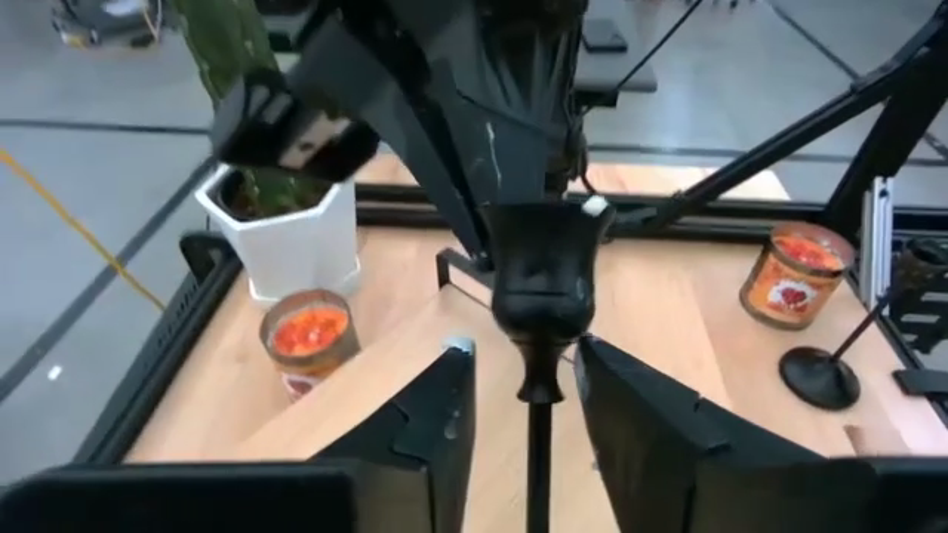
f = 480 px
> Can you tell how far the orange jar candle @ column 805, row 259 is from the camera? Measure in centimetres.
46.6 cm
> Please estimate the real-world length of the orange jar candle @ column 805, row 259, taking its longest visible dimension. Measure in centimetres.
11.4 cm
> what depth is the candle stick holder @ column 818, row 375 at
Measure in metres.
0.456 m
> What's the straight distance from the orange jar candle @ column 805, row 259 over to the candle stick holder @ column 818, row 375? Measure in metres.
0.112 m
